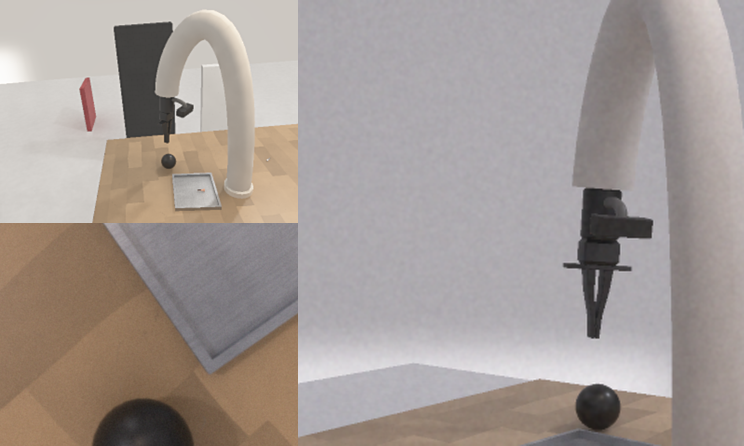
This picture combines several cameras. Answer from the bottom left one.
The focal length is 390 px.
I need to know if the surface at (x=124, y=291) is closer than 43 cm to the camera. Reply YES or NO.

YES

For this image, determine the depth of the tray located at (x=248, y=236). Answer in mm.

Close to 236 mm.

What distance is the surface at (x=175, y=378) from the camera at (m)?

Around 0.241 m.

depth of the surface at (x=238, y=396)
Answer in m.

Somewhere near 0.241 m.

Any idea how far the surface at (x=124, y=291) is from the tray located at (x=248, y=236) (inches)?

I'd say 3.2 in.

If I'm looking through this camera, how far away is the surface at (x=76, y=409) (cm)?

Looks like 24.1 cm.

